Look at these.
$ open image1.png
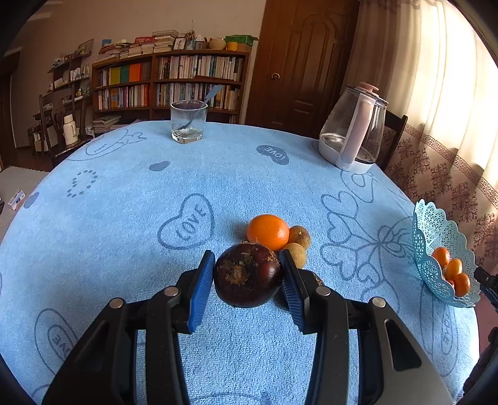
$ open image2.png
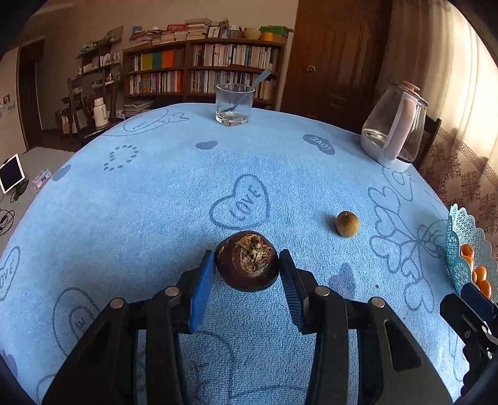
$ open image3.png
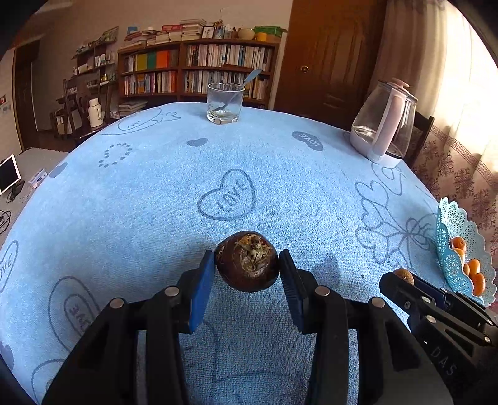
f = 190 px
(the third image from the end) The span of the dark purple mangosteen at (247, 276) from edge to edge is 4.1 centimetres.
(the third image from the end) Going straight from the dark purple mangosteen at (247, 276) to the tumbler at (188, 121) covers 32.8 centimetres.
